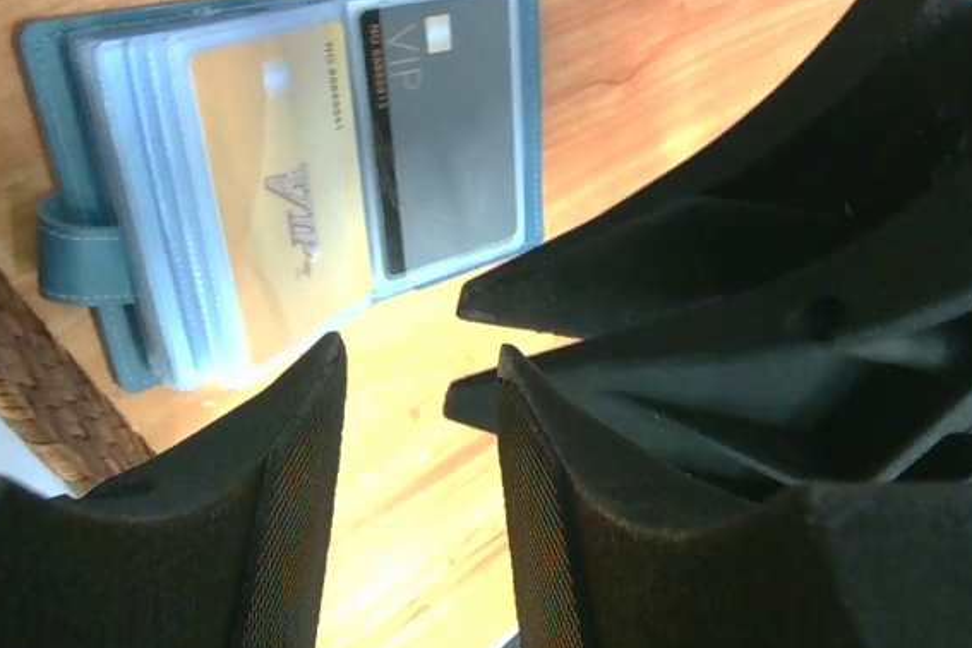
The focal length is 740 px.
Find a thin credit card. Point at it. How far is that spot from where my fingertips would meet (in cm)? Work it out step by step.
Where the fingertips would meet: pixel (416, 353), depth ≈ 14.9 cm
Thin credit card: pixel (439, 43), depth ≈ 22.8 cm
Forward = object depth - fingertip depth = 22.8 - 14.9 = 7.9 cm
Right of the fingertips ≈ 0.7 cm
Down from the fingertips ≈ -8.6 cm
Straight-line distance = sqrt(forward^2 + right^2 + down^2) = sqrt(7.9^2 + 0.7^2 + (-8.6)^2) = 11.7 cm
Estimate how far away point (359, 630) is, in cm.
30.5
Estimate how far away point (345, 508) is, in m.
0.279
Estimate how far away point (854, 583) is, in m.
0.031
